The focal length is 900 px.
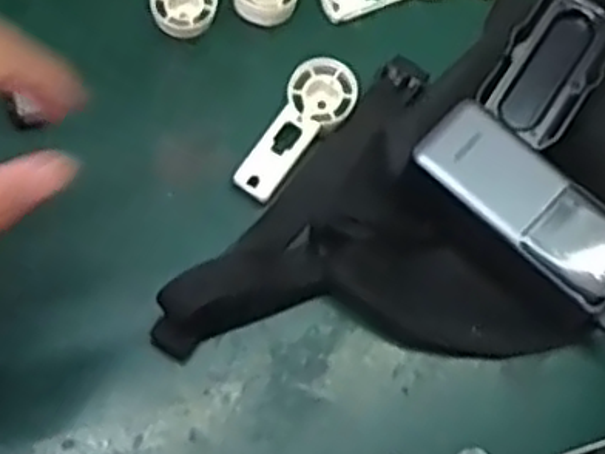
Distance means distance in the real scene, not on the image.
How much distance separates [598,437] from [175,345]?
0.240 meters

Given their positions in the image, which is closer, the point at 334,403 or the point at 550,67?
the point at 334,403

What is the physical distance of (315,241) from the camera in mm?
502

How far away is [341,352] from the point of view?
1.676ft

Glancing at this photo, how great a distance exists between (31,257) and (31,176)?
192mm

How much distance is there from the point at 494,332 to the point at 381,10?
0.221 meters

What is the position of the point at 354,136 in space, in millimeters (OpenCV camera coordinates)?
(30, -53, 545)

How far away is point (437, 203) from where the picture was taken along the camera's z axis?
54.2 cm

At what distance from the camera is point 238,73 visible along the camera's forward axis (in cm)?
56.7

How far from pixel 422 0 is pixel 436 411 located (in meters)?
0.267

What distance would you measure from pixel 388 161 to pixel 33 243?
0.213 metres

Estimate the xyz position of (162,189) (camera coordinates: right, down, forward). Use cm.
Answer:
(-8.2, -2.2, 52.4)

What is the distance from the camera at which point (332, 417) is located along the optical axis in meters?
0.497

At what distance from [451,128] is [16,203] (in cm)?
26.5

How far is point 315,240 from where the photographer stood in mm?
503

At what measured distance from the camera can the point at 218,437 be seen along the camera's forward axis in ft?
1.593

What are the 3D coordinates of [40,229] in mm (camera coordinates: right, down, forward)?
(-150, 1, 506)

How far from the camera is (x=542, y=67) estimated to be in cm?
56.4

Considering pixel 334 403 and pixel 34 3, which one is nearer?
pixel 334 403

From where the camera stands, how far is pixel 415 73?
568mm
